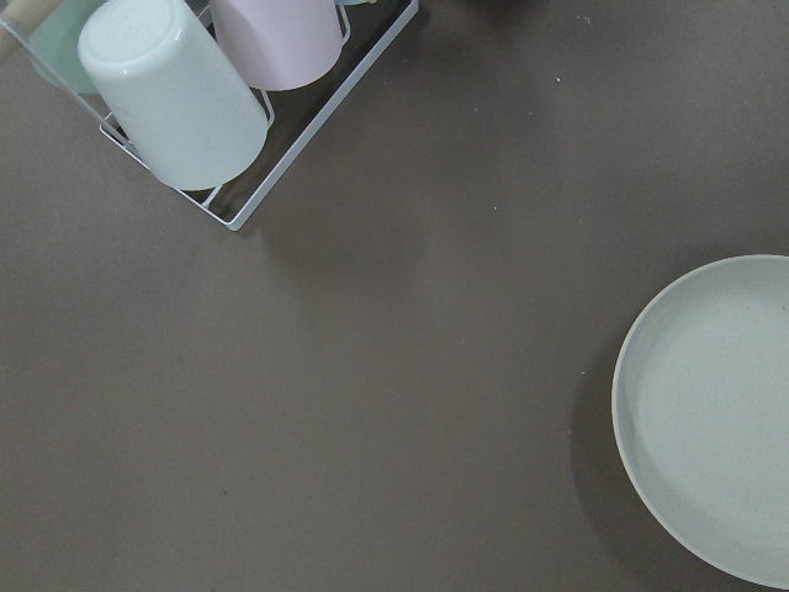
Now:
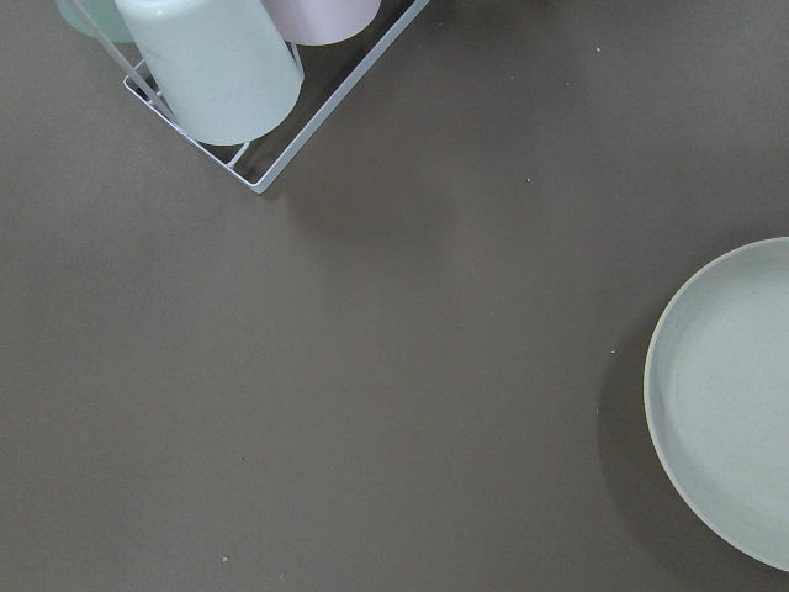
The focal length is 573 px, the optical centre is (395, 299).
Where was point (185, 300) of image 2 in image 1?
[165, 338]
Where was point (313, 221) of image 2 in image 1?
[288, 256]
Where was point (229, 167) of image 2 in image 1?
[204, 206]
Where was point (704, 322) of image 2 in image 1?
[670, 341]
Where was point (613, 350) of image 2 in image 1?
[583, 371]
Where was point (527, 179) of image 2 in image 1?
[493, 207]
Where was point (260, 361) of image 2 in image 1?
[240, 396]
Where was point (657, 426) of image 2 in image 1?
[627, 445]
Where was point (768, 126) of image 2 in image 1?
[725, 147]
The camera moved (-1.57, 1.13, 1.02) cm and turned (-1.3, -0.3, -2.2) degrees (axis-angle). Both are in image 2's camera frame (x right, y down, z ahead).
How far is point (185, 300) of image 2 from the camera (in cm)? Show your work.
Match in image 1: (165, 338)
Lens distortion: small
Corrected for the turn = (165, 338) rotated by (1.3, 0.3, 2.2) degrees = (168, 316)
Disparity in x = 168 - 185 = -17 px
Pixels from centre = 168 - 395 = -227 px
Depth = (focal length * move right - pixels from centre * move ahead) / disparity = (573 * (-1.57) - (-227) * 1.02) / (-17) = (-899.61 - (-231.54)) / (-17) = -668.07 / (-17) = 39.3 cm
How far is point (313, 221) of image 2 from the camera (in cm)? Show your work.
Match in image 1: (288, 256)
Lens distortion: small
Corrected for the turn = (288, 256) rotated by (1.3, 0.3, 2.2) degrees = (293, 239)
Disparity in x = 293 - 313 = -20 px
Pixels from centre = 293 - 395 = -102 px
Depth = (focal length * move right - pixels from centre * move ahead) / disparity = (573 * (-1.57) - (-102) * 1.02) / (-20) = (-899.61 - (-104.04)) / (-20) = -795.57 / (-20) = 39.8 cm
